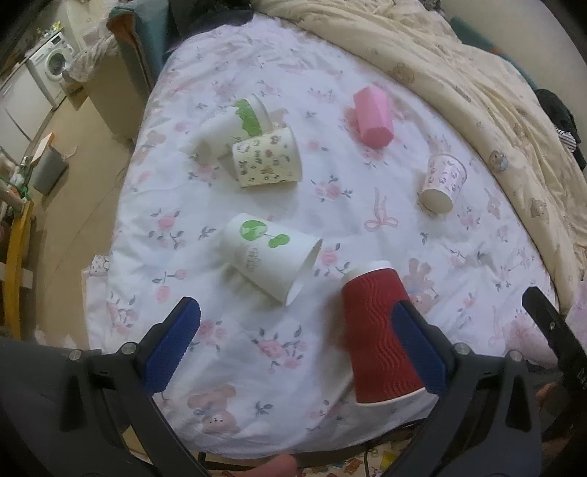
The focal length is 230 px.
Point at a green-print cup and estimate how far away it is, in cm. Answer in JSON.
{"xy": [274, 255], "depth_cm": 18.5}
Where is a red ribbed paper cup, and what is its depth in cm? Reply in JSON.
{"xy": [386, 378], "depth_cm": 14.4}
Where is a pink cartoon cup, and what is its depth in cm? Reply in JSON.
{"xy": [447, 173], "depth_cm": 26.1}
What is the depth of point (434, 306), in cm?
24.0
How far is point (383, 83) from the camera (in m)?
0.399
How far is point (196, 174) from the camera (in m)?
0.269
